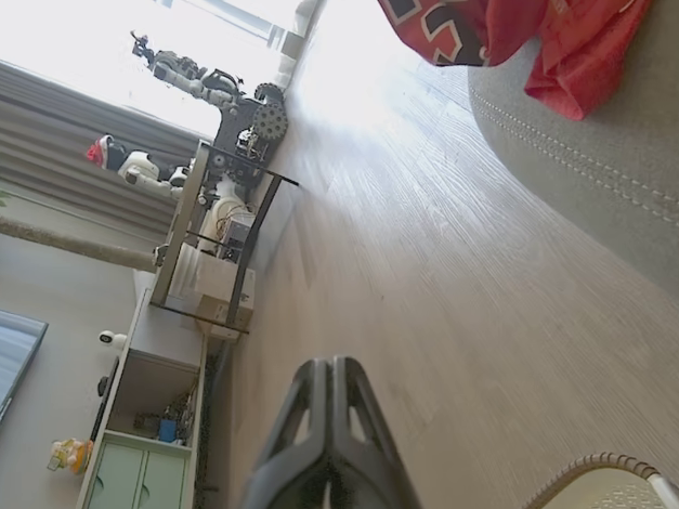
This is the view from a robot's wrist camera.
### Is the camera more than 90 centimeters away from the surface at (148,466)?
yes

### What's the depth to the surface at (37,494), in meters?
2.013 meters.

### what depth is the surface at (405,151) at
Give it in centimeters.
Close to 144.5 centimeters.

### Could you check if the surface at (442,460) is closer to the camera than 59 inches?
yes

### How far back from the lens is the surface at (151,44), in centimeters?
That's 339.5 centimeters.

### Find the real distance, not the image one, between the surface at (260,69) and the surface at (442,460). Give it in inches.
Estimated: 141.2 inches.

